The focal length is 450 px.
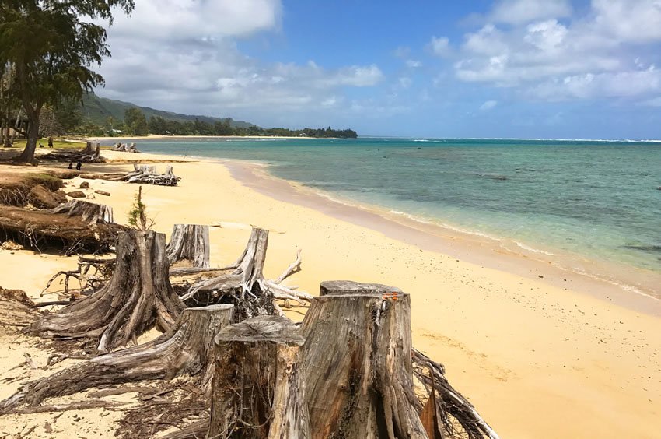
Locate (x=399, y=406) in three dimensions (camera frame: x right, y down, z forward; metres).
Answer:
(0.45, 1.22, 2.94)

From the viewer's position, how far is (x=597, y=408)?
192 inches

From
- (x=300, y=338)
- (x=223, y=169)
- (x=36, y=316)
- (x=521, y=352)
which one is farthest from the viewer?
(x=223, y=169)

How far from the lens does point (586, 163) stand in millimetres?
54094

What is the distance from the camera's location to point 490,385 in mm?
5066

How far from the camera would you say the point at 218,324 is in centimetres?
408

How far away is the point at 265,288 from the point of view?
623cm

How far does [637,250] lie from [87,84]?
2466 centimetres

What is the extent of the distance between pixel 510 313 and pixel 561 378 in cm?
196

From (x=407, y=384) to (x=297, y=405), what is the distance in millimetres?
847

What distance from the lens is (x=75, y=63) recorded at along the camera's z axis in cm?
2289

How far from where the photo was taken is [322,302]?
2994 millimetres

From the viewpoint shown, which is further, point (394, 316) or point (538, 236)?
point (538, 236)

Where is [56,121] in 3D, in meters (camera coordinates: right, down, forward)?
(-37.23, -13.26, 61.28)

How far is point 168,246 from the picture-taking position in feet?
23.6

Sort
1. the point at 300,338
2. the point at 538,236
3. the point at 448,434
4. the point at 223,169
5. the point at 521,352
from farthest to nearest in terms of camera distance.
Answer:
the point at 223,169, the point at 538,236, the point at 521,352, the point at 448,434, the point at 300,338

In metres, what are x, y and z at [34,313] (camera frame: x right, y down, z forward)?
(-3.34, 1.06, 5.09)

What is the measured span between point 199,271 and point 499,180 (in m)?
29.6

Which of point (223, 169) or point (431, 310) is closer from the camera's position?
point (431, 310)

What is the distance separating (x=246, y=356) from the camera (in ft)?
8.48

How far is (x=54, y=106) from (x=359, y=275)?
22.0 metres

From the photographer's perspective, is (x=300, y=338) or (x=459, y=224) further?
(x=459, y=224)

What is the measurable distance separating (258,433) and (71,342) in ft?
9.89
